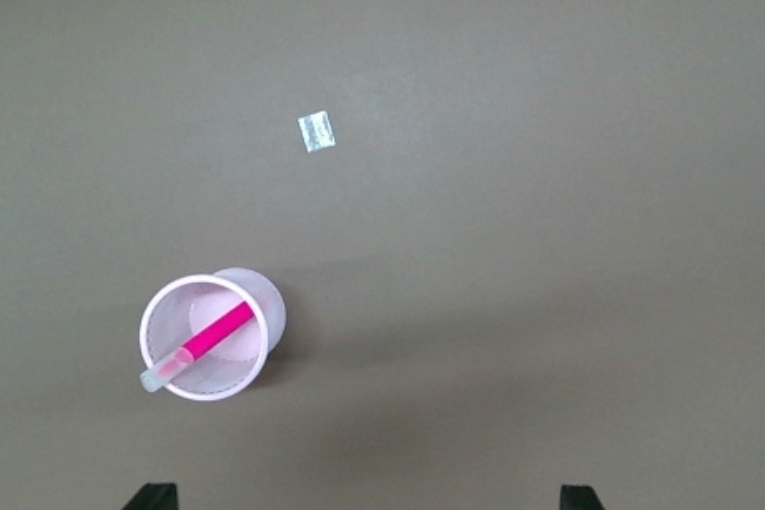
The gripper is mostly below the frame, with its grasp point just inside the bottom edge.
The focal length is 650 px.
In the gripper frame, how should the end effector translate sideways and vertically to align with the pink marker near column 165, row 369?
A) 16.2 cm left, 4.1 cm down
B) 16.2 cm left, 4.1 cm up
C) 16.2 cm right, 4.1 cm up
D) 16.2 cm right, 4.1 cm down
A
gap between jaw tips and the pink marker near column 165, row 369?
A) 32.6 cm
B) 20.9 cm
A
